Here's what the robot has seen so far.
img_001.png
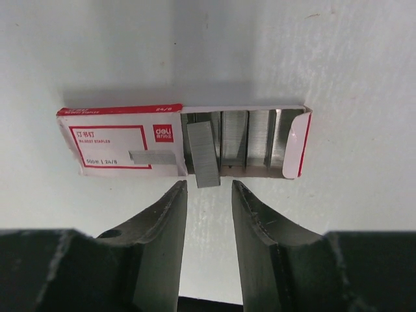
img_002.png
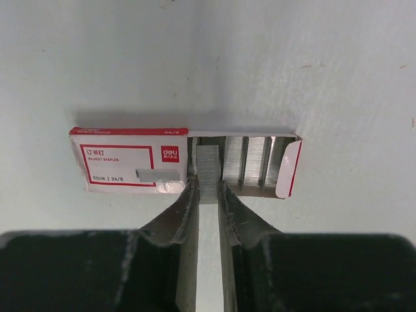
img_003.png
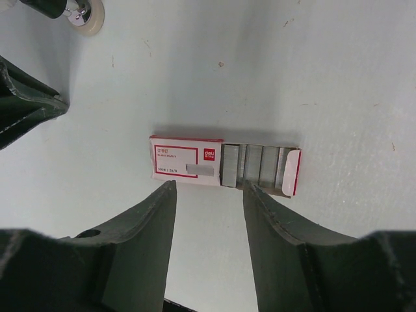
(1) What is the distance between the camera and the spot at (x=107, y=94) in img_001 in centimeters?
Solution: 13.3 centimeters
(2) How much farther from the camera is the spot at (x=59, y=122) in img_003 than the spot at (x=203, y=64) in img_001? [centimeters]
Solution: 14.7 centimeters
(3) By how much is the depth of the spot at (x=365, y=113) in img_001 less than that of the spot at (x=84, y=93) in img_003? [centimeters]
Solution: 12.6 centimeters
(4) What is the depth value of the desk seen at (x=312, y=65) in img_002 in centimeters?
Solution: 12.7 centimeters
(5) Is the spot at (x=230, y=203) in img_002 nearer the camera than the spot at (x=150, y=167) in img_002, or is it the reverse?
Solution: the spot at (x=230, y=203) in img_002
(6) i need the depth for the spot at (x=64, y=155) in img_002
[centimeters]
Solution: 15.7 centimeters
